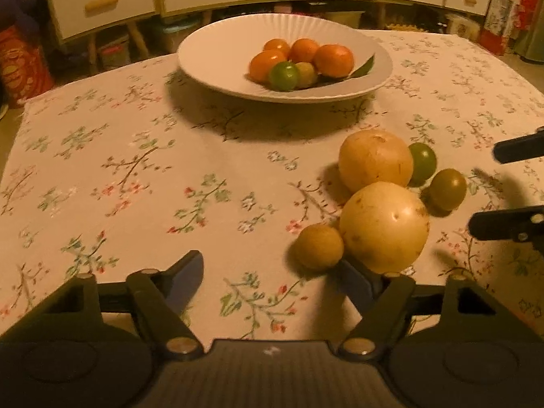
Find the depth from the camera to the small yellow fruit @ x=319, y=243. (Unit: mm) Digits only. 151
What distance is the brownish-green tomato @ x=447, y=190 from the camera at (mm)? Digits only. 183
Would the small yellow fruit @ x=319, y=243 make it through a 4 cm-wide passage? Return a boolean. True
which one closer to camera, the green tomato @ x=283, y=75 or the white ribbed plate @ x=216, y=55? green tomato
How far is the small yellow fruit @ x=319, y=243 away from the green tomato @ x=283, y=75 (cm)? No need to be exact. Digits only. 16
